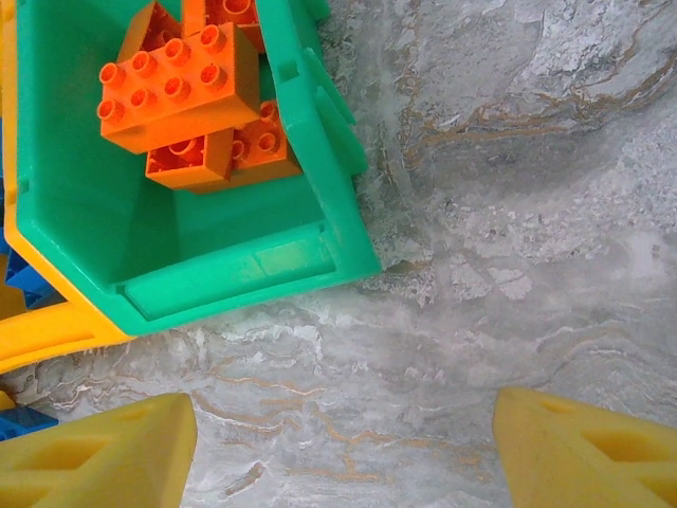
Report the blue lego at x=19, y=422's offset above or below the gripper's aim line in the gripper's frame.
Answer:
107 mm down
Measured only along the gripper's pointing direction, how far away from the fingertips is the blue lego at x=19, y=422?
Answer:
95 mm
how far is the blue lego at x=19, y=422 off the gripper centerline, left or right?
Answer:
177 mm to the left
